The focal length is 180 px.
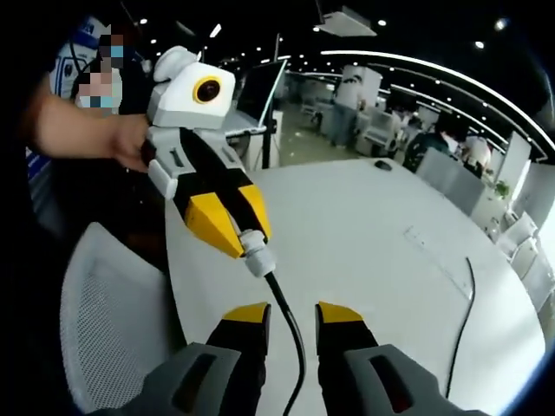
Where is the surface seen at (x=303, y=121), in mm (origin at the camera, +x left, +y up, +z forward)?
(-446, 2334, 4157)

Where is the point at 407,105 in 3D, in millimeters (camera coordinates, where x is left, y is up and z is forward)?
(-2177, 1978, 2324)

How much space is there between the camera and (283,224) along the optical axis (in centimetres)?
42.2

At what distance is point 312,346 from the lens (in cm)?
22.0

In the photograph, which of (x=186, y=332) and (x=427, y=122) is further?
(x=427, y=122)

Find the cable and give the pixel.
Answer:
(298,340)

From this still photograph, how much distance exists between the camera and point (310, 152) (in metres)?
2.903

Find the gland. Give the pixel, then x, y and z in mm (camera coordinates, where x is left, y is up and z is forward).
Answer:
(257, 256), at (18, -27, 117)

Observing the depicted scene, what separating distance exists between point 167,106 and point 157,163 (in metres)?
0.050

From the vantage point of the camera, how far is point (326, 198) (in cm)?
53.3

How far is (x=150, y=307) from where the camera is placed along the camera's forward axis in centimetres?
21.5

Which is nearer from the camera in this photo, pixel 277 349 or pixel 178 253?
pixel 277 349

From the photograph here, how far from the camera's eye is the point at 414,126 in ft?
10.680

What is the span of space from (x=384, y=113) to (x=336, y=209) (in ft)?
8.732

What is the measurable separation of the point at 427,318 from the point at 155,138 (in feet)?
1.643

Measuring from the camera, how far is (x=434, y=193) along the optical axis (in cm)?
73.0

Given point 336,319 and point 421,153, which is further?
point 421,153

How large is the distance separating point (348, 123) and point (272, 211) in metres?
3.283

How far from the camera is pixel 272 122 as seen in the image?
65.0 centimetres
